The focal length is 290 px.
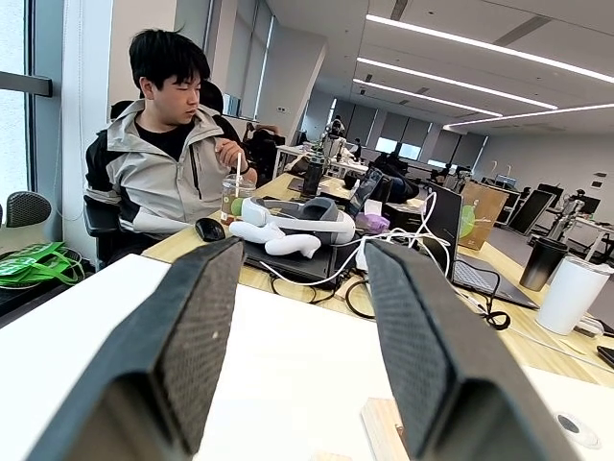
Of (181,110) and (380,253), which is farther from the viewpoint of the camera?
(181,110)

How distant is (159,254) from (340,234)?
41.5 centimetres

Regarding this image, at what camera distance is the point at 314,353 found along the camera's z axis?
408 mm

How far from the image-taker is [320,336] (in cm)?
44.6

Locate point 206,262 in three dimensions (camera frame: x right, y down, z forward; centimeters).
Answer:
(-2.5, 0.6, 7.3)

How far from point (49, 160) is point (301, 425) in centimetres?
159.9

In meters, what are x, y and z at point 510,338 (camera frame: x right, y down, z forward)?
(0.429, 0.209, 0.608)

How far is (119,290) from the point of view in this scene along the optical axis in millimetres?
428

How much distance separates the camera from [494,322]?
25.03 inches

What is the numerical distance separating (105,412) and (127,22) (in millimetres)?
1609

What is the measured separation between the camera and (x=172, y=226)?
0.93m

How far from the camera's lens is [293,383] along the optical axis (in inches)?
13.84

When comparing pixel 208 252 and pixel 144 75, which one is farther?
pixel 144 75

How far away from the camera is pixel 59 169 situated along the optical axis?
1305 mm

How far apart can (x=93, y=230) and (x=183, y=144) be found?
37.3cm

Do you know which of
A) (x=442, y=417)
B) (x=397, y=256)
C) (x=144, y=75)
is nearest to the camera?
(x=442, y=417)

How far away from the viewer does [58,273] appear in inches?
51.72

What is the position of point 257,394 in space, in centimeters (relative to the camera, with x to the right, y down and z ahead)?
(-5.3, 17.4, 32.5)

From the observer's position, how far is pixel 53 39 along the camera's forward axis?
1118 millimetres

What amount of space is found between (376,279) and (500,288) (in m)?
0.94

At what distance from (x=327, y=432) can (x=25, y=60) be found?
1.69m

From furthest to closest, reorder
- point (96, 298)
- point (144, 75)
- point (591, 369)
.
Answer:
1. point (144, 75)
2. point (591, 369)
3. point (96, 298)
